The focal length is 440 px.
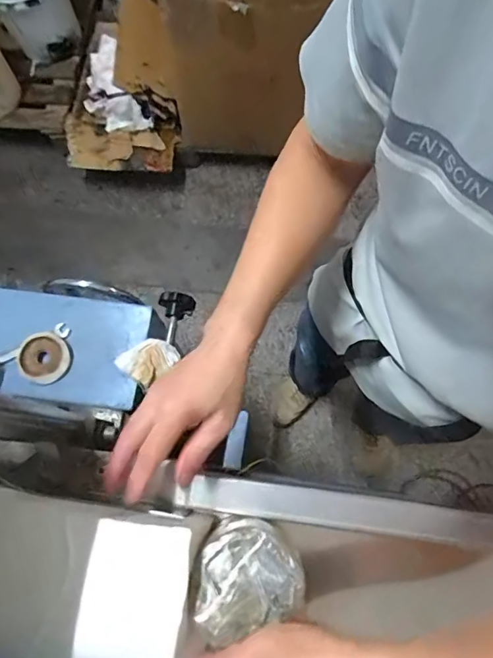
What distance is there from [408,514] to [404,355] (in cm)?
15.3

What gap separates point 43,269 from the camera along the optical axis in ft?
5.437

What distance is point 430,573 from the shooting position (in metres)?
0.573

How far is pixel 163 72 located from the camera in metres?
1.494

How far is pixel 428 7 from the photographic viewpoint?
0.748 ft

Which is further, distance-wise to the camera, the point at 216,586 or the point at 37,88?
the point at 37,88

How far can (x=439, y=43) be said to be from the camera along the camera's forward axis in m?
0.235

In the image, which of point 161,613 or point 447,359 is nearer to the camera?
point 161,613

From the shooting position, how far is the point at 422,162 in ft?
0.958

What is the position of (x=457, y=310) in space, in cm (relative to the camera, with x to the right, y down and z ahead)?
(16.6, -1.4, 34.7)

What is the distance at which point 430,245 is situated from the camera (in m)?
0.332

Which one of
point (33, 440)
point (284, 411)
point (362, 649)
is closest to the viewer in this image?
point (362, 649)

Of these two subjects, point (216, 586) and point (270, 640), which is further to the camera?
point (216, 586)

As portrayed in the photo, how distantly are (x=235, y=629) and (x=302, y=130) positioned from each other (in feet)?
1.421

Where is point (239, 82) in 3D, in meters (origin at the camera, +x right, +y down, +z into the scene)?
(-0.021, -0.749, 1.340)

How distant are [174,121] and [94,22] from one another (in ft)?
2.471

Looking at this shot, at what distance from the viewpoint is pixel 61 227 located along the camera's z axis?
162.5 centimetres

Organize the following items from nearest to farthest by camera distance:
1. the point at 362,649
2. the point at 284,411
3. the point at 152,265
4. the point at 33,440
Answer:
the point at 362,649
the point at 33,440
the point at 284,411
the point at 152,265

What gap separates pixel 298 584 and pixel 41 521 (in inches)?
9.41

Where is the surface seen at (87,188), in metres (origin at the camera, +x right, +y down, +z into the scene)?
(-0.584, -0.513, 1.619)

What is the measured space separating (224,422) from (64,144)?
1577 mm

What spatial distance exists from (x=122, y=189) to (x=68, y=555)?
57.17 inches

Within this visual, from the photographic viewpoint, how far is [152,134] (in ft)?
5.076
